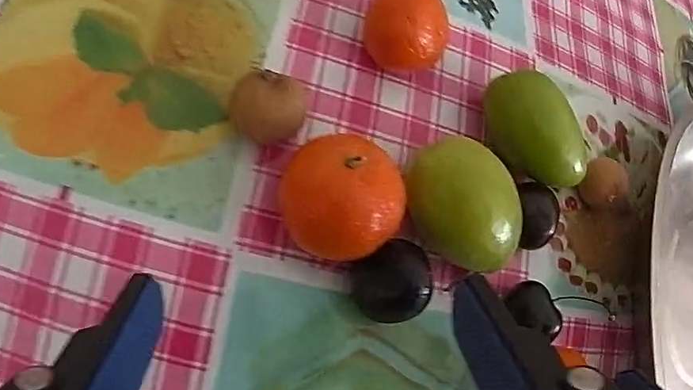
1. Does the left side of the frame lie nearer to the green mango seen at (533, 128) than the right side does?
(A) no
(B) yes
A
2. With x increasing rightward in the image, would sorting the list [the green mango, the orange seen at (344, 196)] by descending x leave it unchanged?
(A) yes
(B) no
A
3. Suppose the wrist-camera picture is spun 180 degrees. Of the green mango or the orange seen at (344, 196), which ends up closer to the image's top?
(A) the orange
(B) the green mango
A
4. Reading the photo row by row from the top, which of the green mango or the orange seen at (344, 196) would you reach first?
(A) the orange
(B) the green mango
B
